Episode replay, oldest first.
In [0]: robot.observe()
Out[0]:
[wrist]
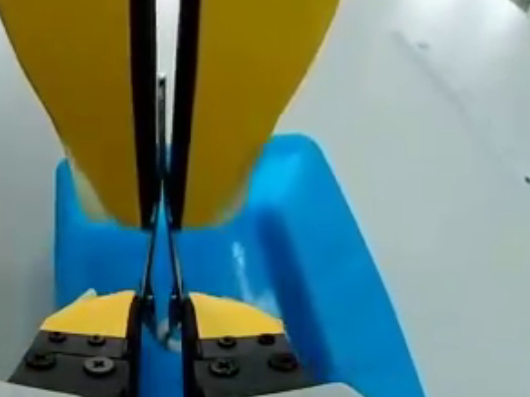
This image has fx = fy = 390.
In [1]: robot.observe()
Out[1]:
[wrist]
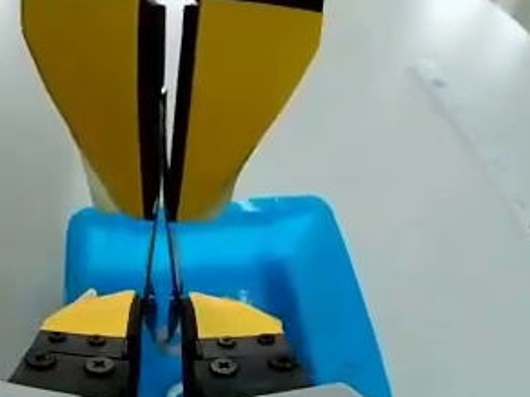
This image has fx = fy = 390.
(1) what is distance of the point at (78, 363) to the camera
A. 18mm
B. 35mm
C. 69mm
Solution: C.
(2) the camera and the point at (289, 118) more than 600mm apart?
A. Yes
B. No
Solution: B.
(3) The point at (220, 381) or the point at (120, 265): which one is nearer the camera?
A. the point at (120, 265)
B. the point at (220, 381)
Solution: B.
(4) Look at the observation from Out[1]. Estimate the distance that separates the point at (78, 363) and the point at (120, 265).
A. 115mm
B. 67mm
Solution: A.
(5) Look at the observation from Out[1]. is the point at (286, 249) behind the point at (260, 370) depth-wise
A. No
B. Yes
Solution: B.
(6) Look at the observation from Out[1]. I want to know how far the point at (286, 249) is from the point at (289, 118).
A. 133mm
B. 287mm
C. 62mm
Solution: A.
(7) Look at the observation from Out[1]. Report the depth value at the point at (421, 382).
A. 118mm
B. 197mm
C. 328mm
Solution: B.
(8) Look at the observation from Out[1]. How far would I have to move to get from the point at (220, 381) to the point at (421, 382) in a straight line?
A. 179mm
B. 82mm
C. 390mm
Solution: A.
